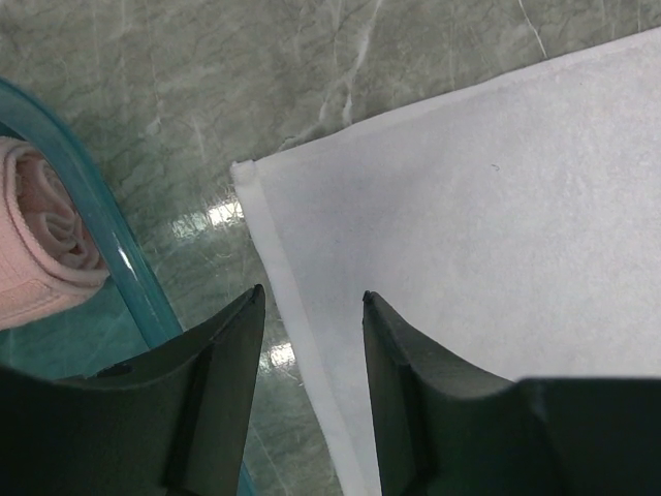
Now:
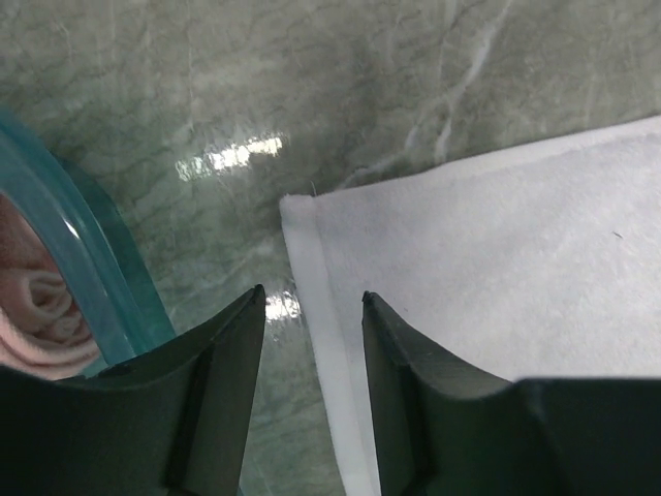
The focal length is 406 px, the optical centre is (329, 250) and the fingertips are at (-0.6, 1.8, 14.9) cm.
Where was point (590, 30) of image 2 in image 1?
[439, 20]
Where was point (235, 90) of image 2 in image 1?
[189, 91]
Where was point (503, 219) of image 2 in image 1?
[402, 162]
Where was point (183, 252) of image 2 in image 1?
[161, 219]
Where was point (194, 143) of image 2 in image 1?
[162, 133]
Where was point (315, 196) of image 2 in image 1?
[256, 160]
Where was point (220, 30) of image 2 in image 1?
[173, 50]
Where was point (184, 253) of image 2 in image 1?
[161, 220]
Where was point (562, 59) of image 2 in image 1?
[424, 42]
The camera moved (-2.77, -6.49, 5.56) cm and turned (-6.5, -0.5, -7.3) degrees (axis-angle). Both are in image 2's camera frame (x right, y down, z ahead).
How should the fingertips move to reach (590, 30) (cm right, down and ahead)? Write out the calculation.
In image 1: (439, 20)
Lens distortion: small
Without the rotation = (439, 20) rotated by (6.5, 0.5, 7.3) degrees = (485, -28)
Parallax in x = 485 - 590 = -105 px
Pixels from centre = 485 - 329 = 156 px
Depth = (focal length * move right - pixels from centre * move ahead) / parallax = (406 * (-2.77) - 156 * 5.56) / (-105) = (-1124.62 - 867.36) / (-105) = -1991.98 / (-105) = 19.0 cm
Right of the camera ≈ 12.4 cm
Down from the camera ≈ -10.5 cm
Offset = (right, down, depth) - fingertips = (12.4, -10.5, 19.0) - (-0.6, 1.8, 14.9) = (13.0, -12.3, 4.1) cm
Between the fingers? no
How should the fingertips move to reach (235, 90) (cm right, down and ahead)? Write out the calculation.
In image 1: (189, 91)
Lens distortion: small
Without the rotation = (189, 91) rotated by (6.5, 0.5, 7.3) degrees = (211, 18)
Parallax in y = 18 - 90 = -72 px
Pixels from centre = 18 - 250 = -232 px
Depth = (focal length * move down - pixels from centre * move ahead) / parallax = (406 * (-6.49) - (-232) * 5.56) / (-72) = (-2634.94 - (-1289.92)) / (-72) = -1345.02 / (-72) = 18.7 cm
Right of the camera = (x - centre x) * depth / focal length = (235 - 329) * 18.7 / 406 = -4.3 cm
Down from the camera = (y - centre y) * depth / focal length = (90 - 250) * 18.7 / 406 = -7.4 cm
Offset = (right, down, depth) - fingertips = (-4.3, -7.4, 18.7) - (-0.6, 1.8, 14.9) = (-3.7, -9.2, 3.8) cm
Between the fingers? no
